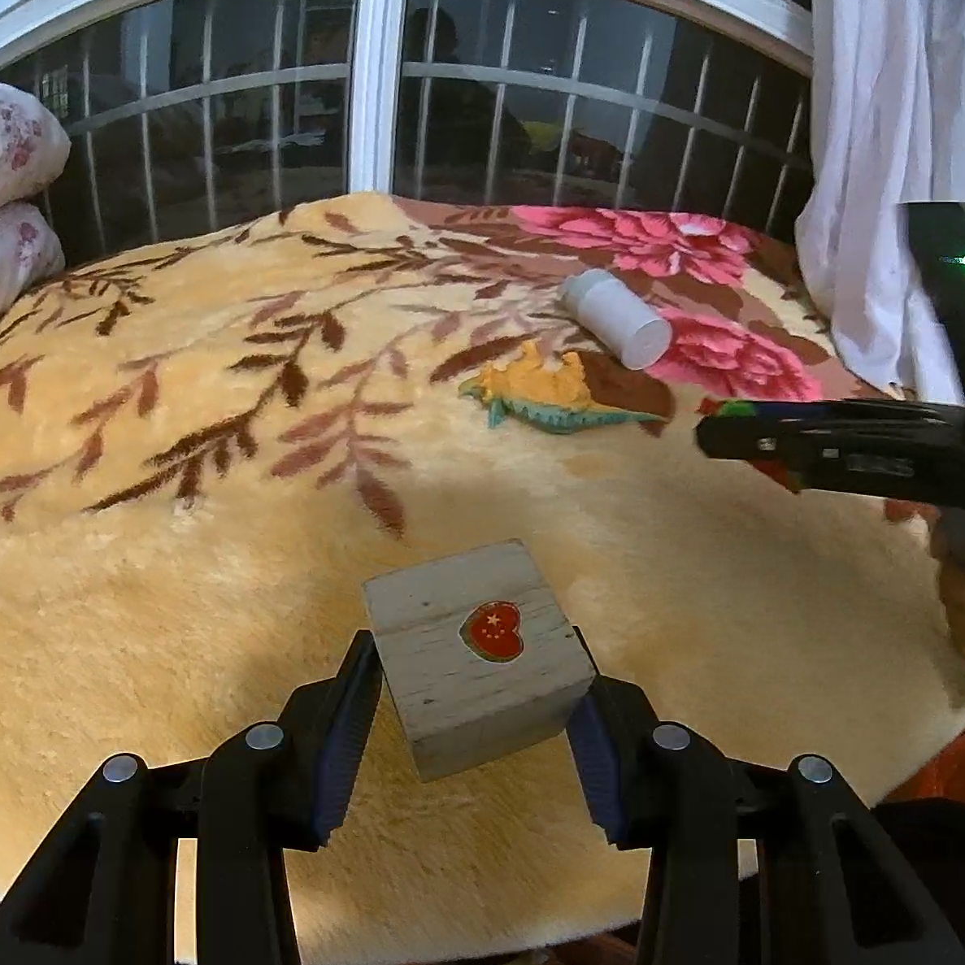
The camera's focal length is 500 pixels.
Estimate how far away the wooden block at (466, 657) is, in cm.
9.4
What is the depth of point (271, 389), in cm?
27.7
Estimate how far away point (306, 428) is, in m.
0.263
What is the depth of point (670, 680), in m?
0.152
